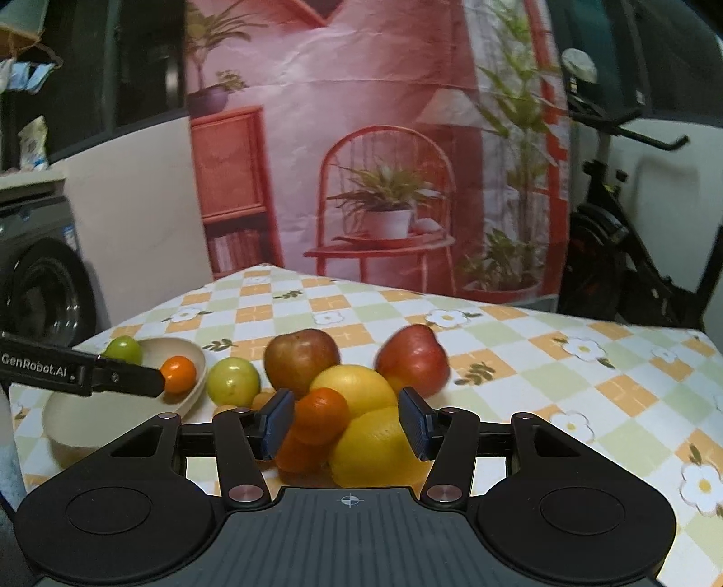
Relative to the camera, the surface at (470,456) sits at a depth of 7.0 centimeters.
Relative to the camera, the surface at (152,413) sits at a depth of 27.1 centimeters.
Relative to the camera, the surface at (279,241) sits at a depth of 91.8 centimeters.
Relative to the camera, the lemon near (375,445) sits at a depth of 17.4 centimeters.
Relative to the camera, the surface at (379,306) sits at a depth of 47.5 centimeters.
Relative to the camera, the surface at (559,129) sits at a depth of 88.9 centimeters.
